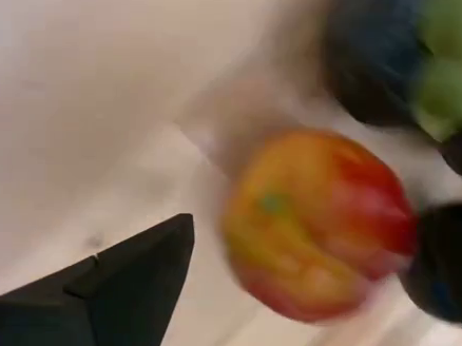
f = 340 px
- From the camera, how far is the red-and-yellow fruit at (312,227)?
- Around 0.100m.
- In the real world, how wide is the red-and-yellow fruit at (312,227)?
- I'd put it at 0.059m.
